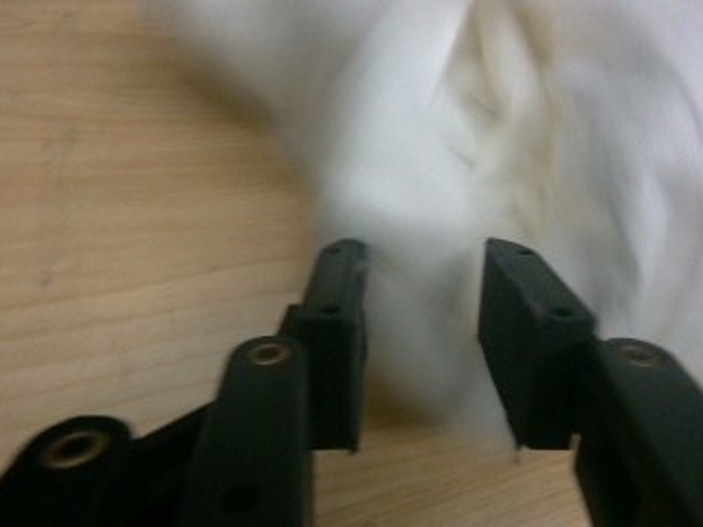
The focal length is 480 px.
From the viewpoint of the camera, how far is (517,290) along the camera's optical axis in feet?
0.282

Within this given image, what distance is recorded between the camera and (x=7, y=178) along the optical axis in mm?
186

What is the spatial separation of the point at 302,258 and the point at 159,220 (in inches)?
2.19

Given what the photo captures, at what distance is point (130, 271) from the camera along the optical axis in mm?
172

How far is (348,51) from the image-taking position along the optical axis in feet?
0.623

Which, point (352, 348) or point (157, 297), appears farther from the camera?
point (157, 297)

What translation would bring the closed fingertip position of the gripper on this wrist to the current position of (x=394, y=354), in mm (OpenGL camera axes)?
(-3, -23, -44)

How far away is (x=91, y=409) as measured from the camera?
147mm

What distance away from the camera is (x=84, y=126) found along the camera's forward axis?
20.3cm

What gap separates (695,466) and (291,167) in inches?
7.02

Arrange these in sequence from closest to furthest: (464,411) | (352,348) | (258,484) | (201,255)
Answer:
(258,484) → (352,348) → (464,411) → (201,255)

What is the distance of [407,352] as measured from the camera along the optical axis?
0.509 ft

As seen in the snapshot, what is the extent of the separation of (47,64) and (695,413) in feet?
0.874

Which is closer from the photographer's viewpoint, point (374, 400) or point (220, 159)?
point (374, 400)

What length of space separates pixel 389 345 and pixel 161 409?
0.074 m

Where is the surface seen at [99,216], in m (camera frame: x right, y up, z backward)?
(-0.093, 0.018, -0.182)

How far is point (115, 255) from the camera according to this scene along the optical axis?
0.174 metres

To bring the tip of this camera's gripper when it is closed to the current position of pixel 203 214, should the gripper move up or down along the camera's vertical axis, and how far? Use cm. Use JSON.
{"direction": "up", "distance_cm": 2.6}

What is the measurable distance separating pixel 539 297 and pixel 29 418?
14.8cm

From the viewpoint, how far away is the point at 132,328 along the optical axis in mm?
161

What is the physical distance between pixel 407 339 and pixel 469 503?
0.053m

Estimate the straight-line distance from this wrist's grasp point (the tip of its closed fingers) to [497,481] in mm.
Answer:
78

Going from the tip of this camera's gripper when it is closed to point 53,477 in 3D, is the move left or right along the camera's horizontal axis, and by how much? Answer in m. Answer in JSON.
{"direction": "left", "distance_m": 0.051}

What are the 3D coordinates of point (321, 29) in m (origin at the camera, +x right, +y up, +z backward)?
(-0.011, 0.092, -0.187)

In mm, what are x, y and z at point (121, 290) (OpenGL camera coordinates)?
(-79, -9, -168)

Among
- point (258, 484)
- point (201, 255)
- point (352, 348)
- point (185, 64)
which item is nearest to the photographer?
point (258, 484)

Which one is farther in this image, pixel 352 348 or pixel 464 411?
pixel 464 411
